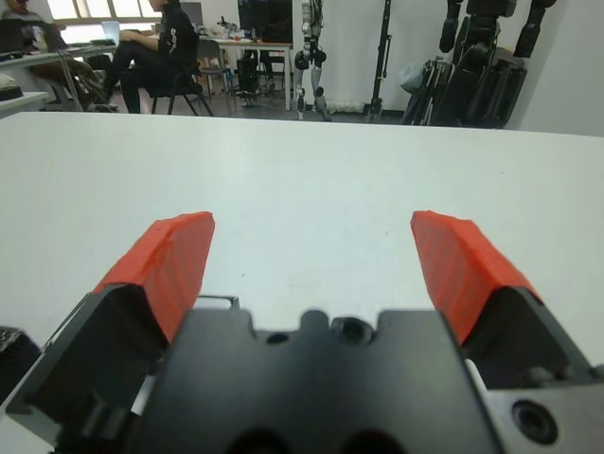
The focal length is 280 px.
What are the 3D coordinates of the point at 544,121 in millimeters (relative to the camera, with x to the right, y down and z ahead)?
(1948, -844, 2227)

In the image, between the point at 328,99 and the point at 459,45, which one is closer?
the point at 459,45

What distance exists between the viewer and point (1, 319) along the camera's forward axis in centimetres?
20.8

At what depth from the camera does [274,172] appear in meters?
0.424

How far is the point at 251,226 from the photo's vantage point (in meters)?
0.309

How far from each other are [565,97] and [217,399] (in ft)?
9.743

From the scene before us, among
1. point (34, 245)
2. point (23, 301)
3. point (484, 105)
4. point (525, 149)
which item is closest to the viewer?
point (23, 301)

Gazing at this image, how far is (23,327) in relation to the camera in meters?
0.203

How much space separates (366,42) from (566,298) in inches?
135.04

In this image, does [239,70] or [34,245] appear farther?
[239,70]

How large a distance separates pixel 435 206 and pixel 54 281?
397mm

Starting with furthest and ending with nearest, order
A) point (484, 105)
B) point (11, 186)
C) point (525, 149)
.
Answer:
1. point (484, 105)
2. point (525, 149)
3. point (11, 186)

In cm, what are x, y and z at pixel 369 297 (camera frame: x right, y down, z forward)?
(5.5, 5.7, 22.4)

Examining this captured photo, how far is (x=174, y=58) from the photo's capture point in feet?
8.371

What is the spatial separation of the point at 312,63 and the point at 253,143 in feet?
9.888

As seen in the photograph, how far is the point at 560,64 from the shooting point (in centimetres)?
205.1

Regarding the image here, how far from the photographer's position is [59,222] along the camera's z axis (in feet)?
1.044

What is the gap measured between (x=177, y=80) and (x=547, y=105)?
306.6cm

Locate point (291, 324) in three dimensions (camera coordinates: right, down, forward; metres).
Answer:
(-0.008, 0.071, 0.202)

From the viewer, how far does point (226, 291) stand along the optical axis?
231 millimetres

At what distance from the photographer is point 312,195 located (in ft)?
1.207

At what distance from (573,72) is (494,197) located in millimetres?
2565

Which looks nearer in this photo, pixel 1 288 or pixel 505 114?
pixel 1 288
